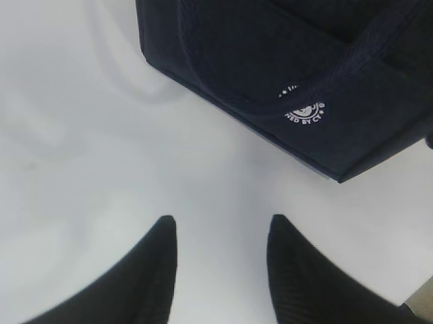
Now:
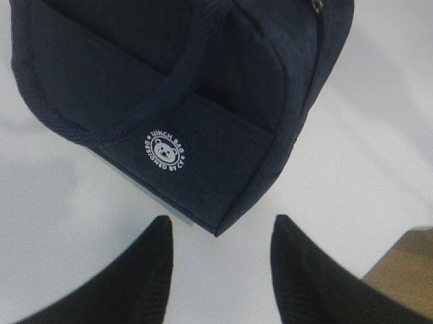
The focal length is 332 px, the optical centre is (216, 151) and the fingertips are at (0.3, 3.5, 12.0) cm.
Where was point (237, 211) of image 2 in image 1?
[368, 162]
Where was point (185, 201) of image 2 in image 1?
[312, 151]
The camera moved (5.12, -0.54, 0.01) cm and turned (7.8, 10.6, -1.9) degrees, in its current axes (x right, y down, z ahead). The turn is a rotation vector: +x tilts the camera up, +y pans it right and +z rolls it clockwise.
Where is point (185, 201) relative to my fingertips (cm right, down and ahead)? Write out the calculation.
Same point in image 1: (312, 151)
Lens distortion: small
Without the rotation = (312, 151) rotated by (-7.8, -10.6, 1.9) degrees = (248, 198)
Shift in x = 248 - 185 = 63 px
Pixels from centre = 248 - 216 = 32 px
Depth = (focal length * move right - pixels from centre * move ahead) / shift = (332 * 5.12 - 32 * 0.01) / 63 = (1699.84 - 0.32) / 63 = 1699.52 / 63 = 27.0 cm
Right of the camera = (x - centre x) * depth / focal length = (185 - 216) * 27.0 / 332 = -2.5 cm
Down from the camera = (y - centre y) * depth / focal length = (201 - 151) * 27.0 / 332 = 4.1 cm
Offset = (right, down, depth) - fingertips = (-2.5, 4.1, 27.0) - (0.3, 3.5, 12.0) = (-2.8, 0.6, 15.0) cm
If I closed now, would that point be between the fingertips? no
